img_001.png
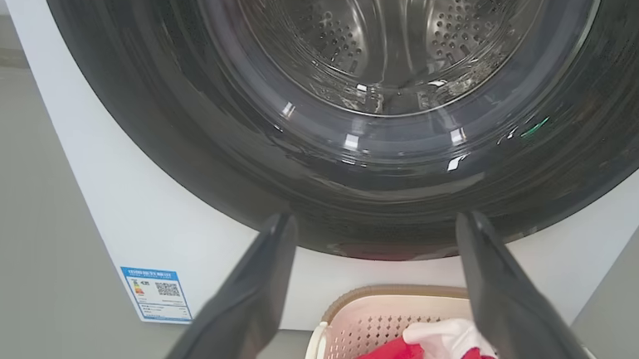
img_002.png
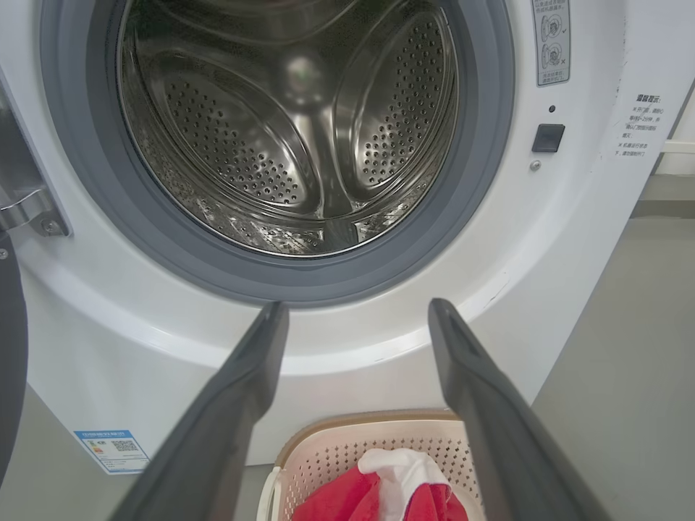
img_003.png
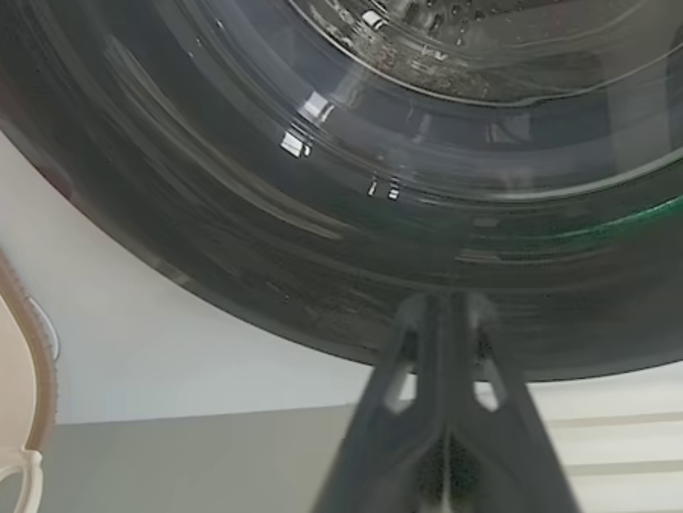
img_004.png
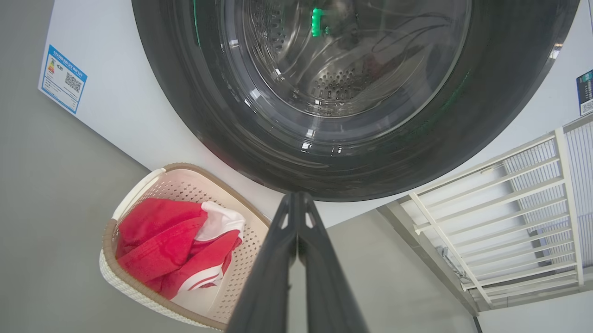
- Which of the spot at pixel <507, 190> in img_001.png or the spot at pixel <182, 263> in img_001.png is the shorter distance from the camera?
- the spot at pixel <507, 190> in img_001.png
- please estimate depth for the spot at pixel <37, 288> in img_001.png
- 62.6 centimeters
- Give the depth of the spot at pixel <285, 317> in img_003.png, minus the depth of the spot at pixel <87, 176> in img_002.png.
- 14.4 centimeters
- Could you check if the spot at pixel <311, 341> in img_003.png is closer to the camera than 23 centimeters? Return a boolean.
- false
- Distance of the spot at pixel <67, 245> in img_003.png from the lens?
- 47.9 centimeters
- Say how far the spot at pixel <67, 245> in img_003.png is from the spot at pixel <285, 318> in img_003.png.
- 15.2 centimeters
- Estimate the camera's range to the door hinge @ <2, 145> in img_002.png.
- 24.2 centimeters
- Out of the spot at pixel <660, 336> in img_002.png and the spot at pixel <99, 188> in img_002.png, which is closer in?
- the spot at pixel <99, 188> in img_002.png
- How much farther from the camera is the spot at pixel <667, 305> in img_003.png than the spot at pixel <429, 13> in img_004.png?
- 9.1 centimeters
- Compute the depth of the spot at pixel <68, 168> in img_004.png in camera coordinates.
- 38.8 centimeters
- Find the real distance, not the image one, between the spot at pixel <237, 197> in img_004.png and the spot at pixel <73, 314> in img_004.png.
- 32.0 centimeters
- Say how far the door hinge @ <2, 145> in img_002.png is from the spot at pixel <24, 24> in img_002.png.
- 8.0 centimeters
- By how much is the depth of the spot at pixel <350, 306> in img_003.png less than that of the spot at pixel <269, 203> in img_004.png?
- 7.7 centimeters
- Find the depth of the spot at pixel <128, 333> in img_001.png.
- 58.1 centimeters
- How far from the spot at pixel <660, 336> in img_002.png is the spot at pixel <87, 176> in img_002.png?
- 112.8 centimeters
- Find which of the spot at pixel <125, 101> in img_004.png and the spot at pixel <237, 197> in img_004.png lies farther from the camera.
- the spot at pixel <237, 197> in img_004.png
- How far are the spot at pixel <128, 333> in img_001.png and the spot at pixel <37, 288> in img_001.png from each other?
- 16.1 centimeters
